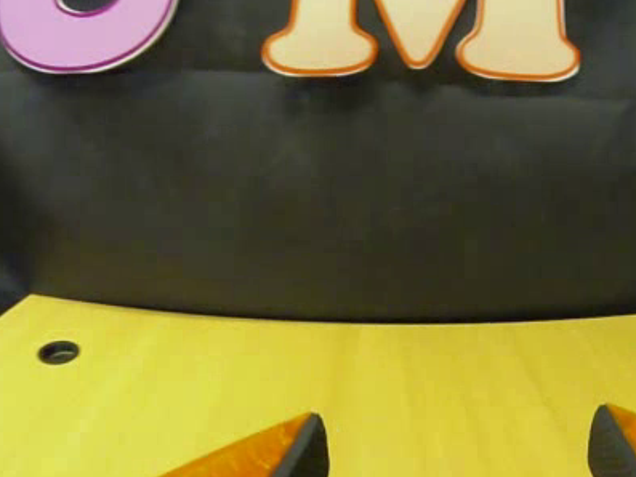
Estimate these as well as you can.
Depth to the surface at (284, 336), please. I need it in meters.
0.603 m, roughly.
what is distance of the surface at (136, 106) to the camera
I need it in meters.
That's 0.526 m.
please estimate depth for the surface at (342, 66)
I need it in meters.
About 0.508 m from the camera.
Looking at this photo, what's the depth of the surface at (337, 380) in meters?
The surface at (337, 380) sits about 0.515 m away.
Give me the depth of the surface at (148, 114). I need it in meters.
It's roughly 0.530 m from the lens.
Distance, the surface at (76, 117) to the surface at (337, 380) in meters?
The distance is about 0.431 m.
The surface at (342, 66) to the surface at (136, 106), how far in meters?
Estimated: 0.231 m.
